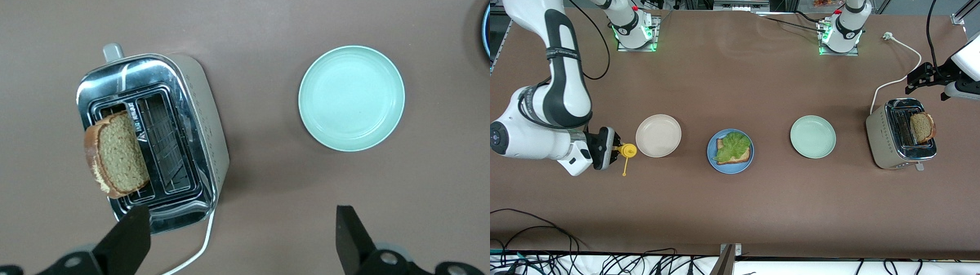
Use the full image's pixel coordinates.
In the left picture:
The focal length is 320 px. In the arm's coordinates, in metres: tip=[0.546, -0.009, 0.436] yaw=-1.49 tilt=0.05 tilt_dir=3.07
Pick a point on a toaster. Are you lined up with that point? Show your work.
Toaster: pixel (208, 130)
Going straight down, the gripper lands at: (260, 94)
Gap right in the picture: about -0.076 m
Gap up in the picture: about -0.036 m
Picture right, in the arm's axes = (cos(yaw), sin(yaw)) = (cos(-1.49), sin(-1.49)) = (0.081, -0.997)
Picture up, in the arm's axes = (-sin(yaw), cos(yaw)) = (0.997, 0.081)
Move = gap right * picture right + gap up * picture up = -0.076 * (0.081, -0.997) + (-0.036) * (0.997, 0.081) = (-0.042, 0.073) m
New position = tip + move = (0.546, -0.009) + (-0.042, 0.073) = (0.504, 0.064) m
Length of the move = sqrt((-0.042)^2 + 0.073^2) = 0.084 m
Lined up (within 0.02 m)? 0.084 >= 0.02, so no
